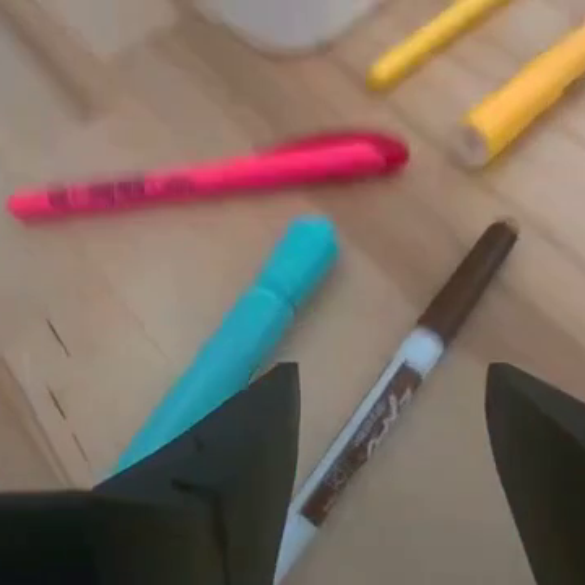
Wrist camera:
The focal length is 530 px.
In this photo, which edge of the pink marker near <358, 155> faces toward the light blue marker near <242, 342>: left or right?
Left.
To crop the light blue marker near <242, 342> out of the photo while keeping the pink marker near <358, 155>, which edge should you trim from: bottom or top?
Bottom.
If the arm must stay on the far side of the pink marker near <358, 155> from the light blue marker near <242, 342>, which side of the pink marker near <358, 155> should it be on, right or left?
Right.
